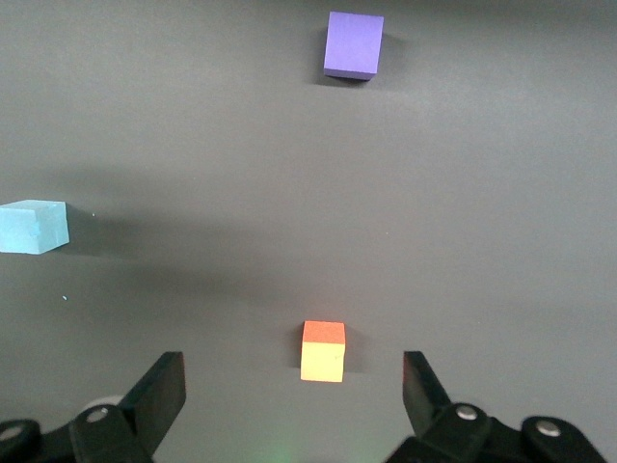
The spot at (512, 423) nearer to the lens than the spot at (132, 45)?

No.

